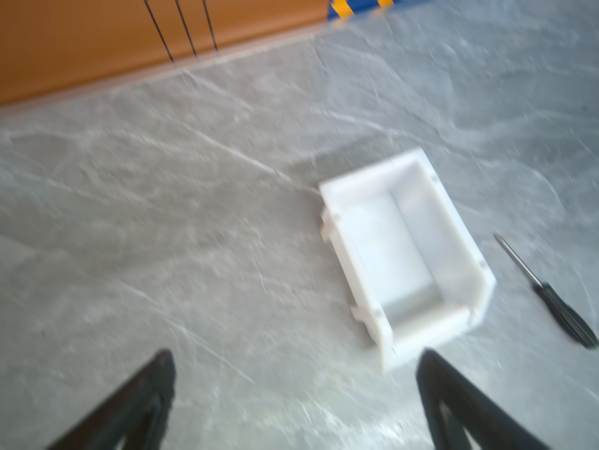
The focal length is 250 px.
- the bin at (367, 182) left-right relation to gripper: right
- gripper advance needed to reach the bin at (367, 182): 20.1 cm
